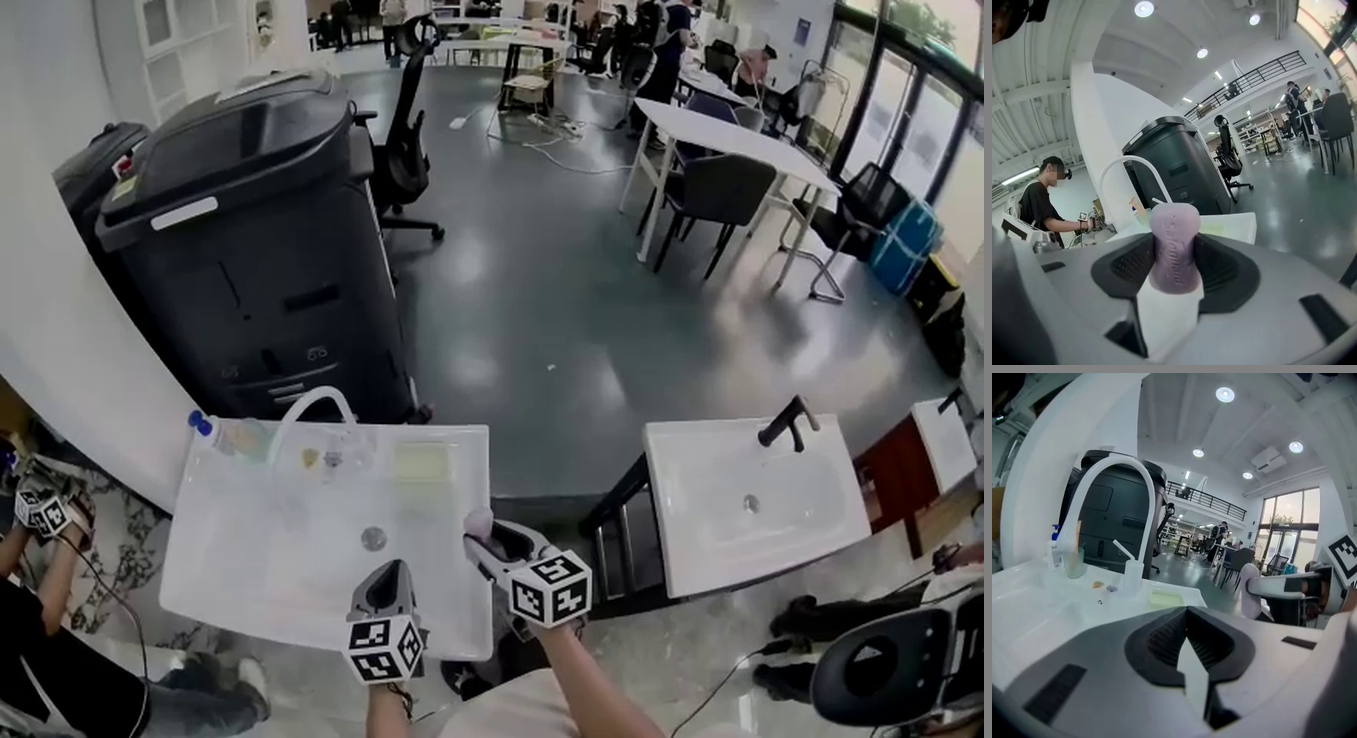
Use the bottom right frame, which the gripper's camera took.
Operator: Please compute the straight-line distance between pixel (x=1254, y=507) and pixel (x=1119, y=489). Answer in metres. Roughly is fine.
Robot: 7.4 meters
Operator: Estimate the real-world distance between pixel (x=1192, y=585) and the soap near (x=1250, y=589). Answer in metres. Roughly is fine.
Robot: 1.6 meters
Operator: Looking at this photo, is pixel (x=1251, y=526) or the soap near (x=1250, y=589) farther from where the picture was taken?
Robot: Pixel (x=1251, y=526)
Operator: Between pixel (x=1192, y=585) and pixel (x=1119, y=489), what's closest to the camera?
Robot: Pixel (x=1119, y=489)
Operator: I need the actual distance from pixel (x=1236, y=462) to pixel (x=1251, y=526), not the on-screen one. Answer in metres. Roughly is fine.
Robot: 3.7 meters
